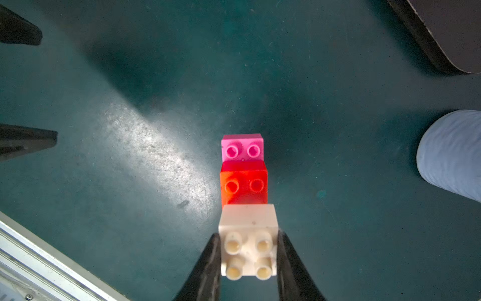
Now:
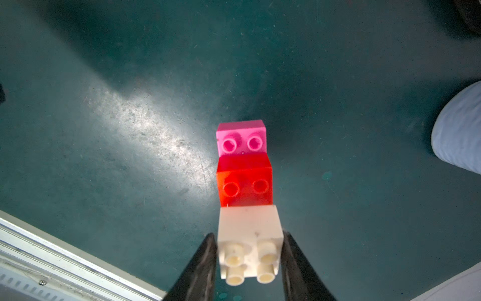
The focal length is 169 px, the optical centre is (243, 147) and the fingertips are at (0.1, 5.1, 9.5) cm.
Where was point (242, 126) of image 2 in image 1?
[244, 137]
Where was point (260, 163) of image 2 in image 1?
[257, 167]
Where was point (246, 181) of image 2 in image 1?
[245, 180]
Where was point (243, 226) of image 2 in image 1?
[242, 217]
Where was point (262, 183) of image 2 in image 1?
[258, 183]
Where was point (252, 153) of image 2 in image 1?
[251, 159]
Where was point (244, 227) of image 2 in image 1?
[243, 218]
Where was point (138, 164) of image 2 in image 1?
[144, 174]
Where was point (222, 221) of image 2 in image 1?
[223, 215]
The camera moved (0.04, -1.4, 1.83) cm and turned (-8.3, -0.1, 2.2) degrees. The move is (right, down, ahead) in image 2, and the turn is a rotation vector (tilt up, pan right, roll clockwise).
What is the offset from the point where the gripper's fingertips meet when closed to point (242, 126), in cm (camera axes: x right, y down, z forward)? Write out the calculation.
Same point in image 1: (244, 137)
Lens distortion: small
With the camera's turn undone = (244, 137) rotated by (8.3, 0.1, -2.2) degrees = (243, 112)
Disparity in y = 112 - 126 = -14 px
Pixels from centre = 112 - 147 = -35 px
Depth = (focal length × move down - pixels from centre × move ahead) / disparity = (169 × (-1.4) - (-35) × 1.83) / (-14) = (-236.6 - (-64.05)) / (-14) = -172.55 / (-14) = 12.3 cm
Right of the camera = (x - centre x) × depth / focal length = (242 - 243) × 12.3 / 169 = -0.1 cm
Down from the camera = (y - centre y) × depth / focal length = (126 - 147) × 12.3 / 169 = -1.5 cm
Offset = (right, down, depth) - fingertips = (-0.1, -1.5, 12.3) - (0.1, 5.1, 9.5) = (-0.2, -6.6, 2.8) cm
Would closing now pinch that exact spot? no
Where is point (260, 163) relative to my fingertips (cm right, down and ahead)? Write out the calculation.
Same point in image 1: (257, 167)
Lens distortion: small
With the camera's turn undone = (257, 167) rotated by (8.3, 0.1, -2.2) degrees = (257, 142)
Disparity in y = 142 - 163 = -21 px
Pixels from centre = 142 - 147 = -5 px
Depth = (focal length × move down - pixels from centre × move ahead) / disparity = (169 × (-1.4) - (-5) × 1.83) / (-21) = (-236.6 - (-9.15)) / (-21) = -227.45 / (-21) = 10.8 cm
Right of the camera = (x - centre x) × depth / focal length = (260 - 243) × 10.8 / 169 = 1.1 cm
Down from the camera = (y - centre y) × depth / focal length = (163 - 147) × 10.8 / 169 = 1.0 cm
Offset = (right, down, depth) - fingertips = (1.1, 1.0, 10.8) - (0.1, 5.1, 9.5) = (1.0, -4.1, 1.3) cm
Would closing now pinch that exact spot? no
